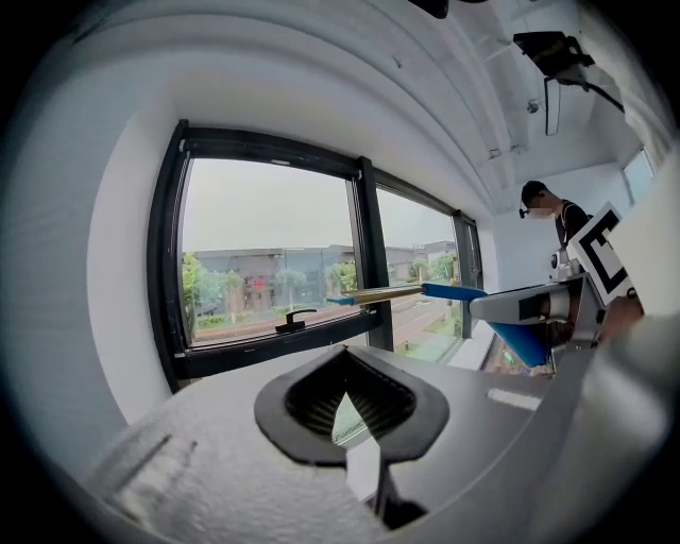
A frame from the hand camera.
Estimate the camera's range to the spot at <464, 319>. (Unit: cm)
The spot at <464, 319> sits about 177.4cm away.

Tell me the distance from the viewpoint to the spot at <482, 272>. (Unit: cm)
Looks like 223.7cm.

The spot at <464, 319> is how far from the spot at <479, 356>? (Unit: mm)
It comes to 546mm.

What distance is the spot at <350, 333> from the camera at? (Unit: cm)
70.0cm or so.

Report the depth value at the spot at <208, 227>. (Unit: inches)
Depth: 18.9in.

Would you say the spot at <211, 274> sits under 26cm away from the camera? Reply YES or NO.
NO

